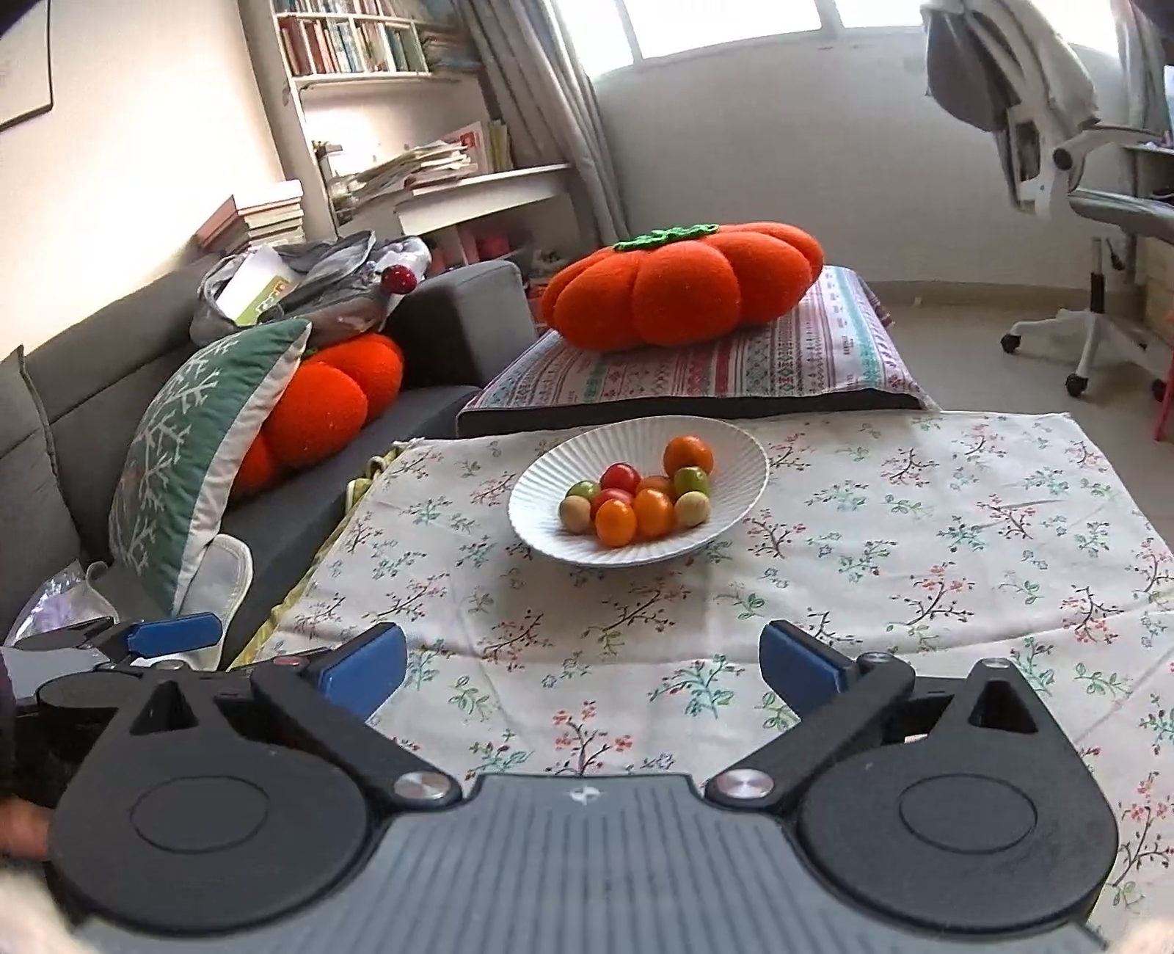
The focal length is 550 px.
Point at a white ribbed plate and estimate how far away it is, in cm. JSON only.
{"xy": [637, 442], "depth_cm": 51.8}
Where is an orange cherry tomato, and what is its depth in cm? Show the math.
Location: (687, 452)
Opposite edges: (663, 457), (712, 453)
Size in the image = √((712 − 663)² + (457 − 453)²) = 49 px
Real size ≈ 4.1 cm
Depth = focal length × real size ÷ size in the image = 550 × 4.1 ÷ 49 = 46.0 cm
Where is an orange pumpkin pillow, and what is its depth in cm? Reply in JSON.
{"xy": [674, 286], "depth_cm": 54.2}
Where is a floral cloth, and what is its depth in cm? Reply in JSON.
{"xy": [947, 541], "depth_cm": 33.7}
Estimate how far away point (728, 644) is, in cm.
32.3
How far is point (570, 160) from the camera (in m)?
1.832
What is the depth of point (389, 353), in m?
0.727
